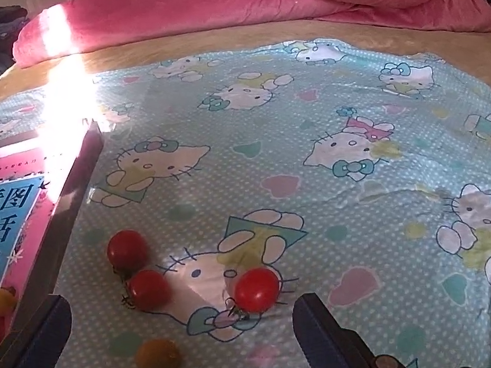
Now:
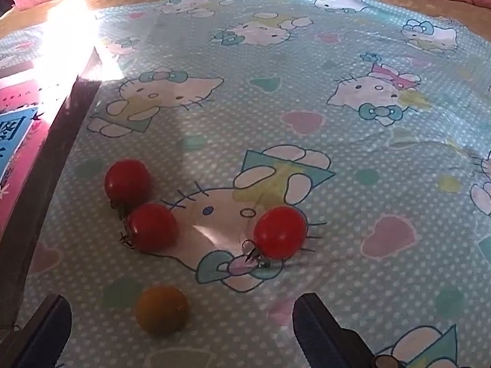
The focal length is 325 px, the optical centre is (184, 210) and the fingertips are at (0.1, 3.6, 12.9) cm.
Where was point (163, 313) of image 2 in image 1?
[159, 360]
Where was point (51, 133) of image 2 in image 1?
[59, 203]
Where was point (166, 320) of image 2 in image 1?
[162, 366]
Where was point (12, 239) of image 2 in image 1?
[29, 299]
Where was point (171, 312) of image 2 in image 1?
[165, 359]
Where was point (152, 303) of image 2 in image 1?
[149, 353]
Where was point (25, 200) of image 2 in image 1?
[38, 265]
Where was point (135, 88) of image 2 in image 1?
[131, 158]
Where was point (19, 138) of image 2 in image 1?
[28, 206]
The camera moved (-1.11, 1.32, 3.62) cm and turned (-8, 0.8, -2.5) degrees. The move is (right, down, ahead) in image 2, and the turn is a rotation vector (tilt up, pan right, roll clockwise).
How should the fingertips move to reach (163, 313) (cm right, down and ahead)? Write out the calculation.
In image 1: (159, 360)
Lens distortion: too large to triangulate
Depth by eye ≈ 15.7 cm
Right of the camera ≈ -1.0 cm
Down from the camera ≈ 5.2 cm
From the fingertips = (right, down, depth) - fingertips = (-1.0, 5.2, 15.7) - (0.1, 3.6, 12.9) = (-1.1, 1.6, 2.8) cm
Is that point where the fingertips would close? no
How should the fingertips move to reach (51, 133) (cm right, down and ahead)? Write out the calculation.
In image 1: (59, 203)
Lens distortion: too large to triangulate
Depth by eye ≈ 23.5 cm
Right of the camera ≈ -10.4 cm
Down from the camera ≈ -6.0 cm
From the fingertips = (right, down, depth) - fingertips = (-10.4, -6.0, 23.5) - (0.1, 3.6, 12.9) = (-10.5, -9.6, 10.6) cm
Is that point where the fingertips would close? no
